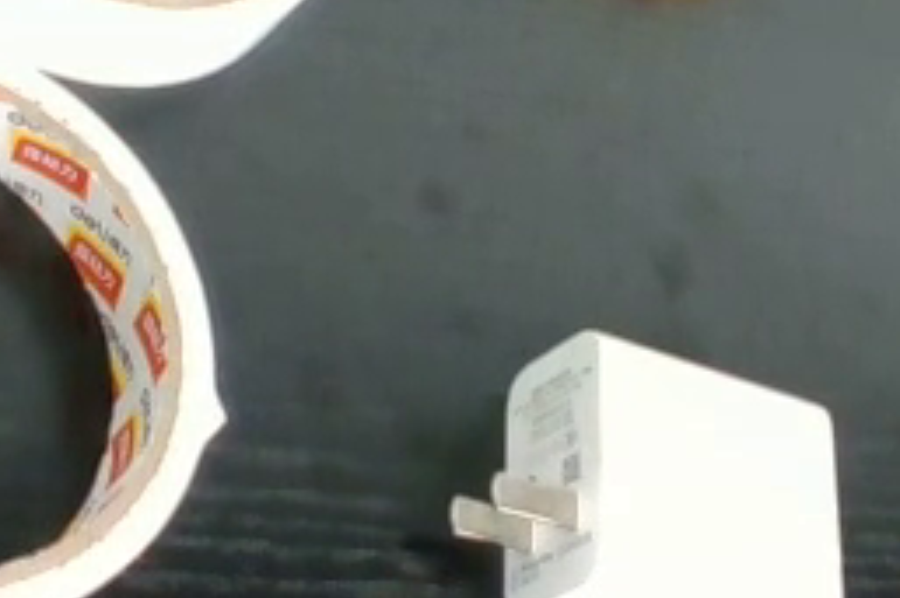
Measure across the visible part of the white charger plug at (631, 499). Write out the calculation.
Real size ≈ 6.2 cm
Edges: (505, 457), (840, 569)
Apparent size = √((840 − 505)² + (569 − 457)²) = 353 px
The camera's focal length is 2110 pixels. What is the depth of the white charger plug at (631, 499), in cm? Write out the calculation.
Depth = focal length × real size ÷ apparent size = 2110 × 6.2 ÷ 353 = 37.1 cm
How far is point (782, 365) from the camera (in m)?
0.430
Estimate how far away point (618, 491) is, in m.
0.349
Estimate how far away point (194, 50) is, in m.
0.357
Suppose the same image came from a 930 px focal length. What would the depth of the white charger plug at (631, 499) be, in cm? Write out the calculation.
Depth = focal length × real size ÷ apparent size = 930 × 6.2 ÷ 353 = 16.3 cm
